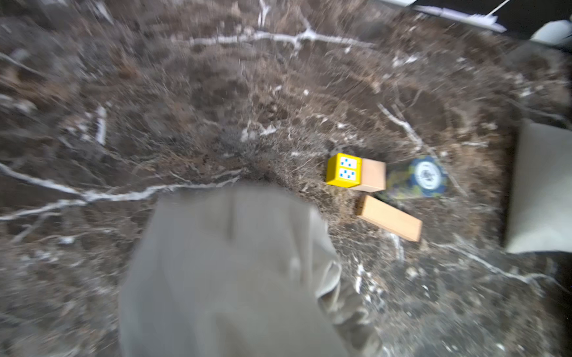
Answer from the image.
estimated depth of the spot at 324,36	306 millimeters
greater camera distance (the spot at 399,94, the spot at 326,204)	The spot at 399,94
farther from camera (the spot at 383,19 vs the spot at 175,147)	The spot at 383,19
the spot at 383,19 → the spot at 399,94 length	122 millimeters
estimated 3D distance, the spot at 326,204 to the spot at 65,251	259 millimeters
